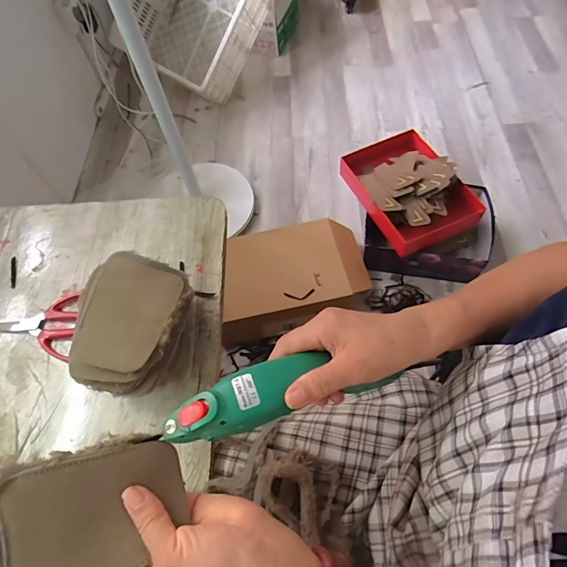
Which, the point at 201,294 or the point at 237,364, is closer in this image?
the point at 201,294

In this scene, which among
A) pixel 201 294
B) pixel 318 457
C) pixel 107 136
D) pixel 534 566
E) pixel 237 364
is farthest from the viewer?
pixel 107 136

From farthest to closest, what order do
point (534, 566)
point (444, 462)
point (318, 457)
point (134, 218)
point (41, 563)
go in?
point (134, 218)
point (318, 457)
point (444, 462)
point (41, 563)
point (534, 566)

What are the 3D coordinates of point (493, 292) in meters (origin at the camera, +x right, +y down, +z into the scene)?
(0.187, 0.008, 0.349)

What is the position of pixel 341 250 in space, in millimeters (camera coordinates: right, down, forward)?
(162, -92, 1098)

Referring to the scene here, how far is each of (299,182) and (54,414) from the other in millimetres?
1060

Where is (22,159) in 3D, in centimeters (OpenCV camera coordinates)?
(-70.7, -33.6, 108.4)

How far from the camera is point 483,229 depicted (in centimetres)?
108.4

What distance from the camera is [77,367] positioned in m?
0.40

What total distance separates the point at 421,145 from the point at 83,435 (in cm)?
106.1

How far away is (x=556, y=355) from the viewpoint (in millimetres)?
250

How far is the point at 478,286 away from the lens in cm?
35.3

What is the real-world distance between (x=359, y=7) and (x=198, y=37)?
720mm

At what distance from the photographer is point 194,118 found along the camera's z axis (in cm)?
153.9

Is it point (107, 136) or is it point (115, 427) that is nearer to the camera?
point (115, 427)

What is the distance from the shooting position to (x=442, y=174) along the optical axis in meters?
0.99

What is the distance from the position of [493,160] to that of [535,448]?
4.281 feet

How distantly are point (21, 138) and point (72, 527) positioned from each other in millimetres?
1120

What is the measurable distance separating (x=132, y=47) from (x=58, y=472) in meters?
0.86

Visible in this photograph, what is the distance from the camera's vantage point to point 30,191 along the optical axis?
1148mm

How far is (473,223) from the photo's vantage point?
103.2 cm

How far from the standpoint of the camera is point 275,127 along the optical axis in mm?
1469

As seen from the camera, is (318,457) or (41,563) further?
(318,457)
